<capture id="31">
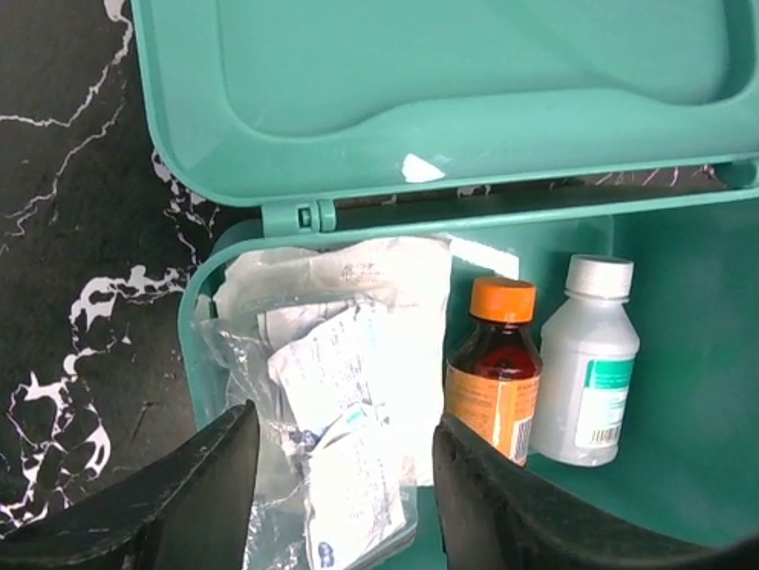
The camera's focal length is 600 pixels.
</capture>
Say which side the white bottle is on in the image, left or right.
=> right
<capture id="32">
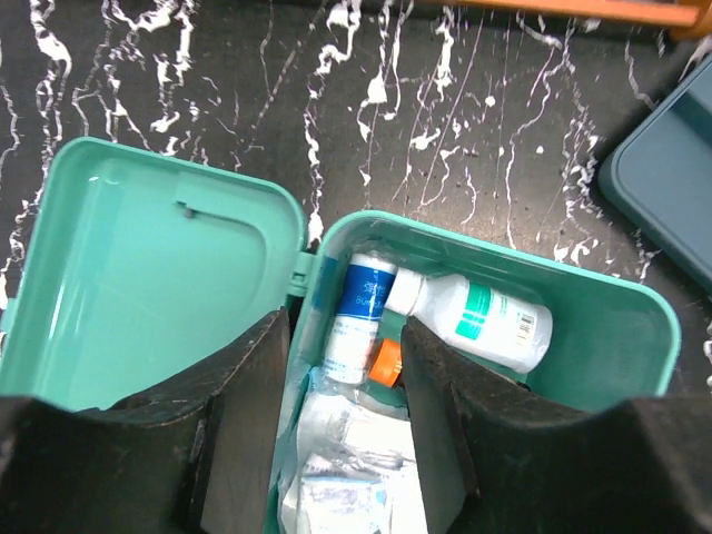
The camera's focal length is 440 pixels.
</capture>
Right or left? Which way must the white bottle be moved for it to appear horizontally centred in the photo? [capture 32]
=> left
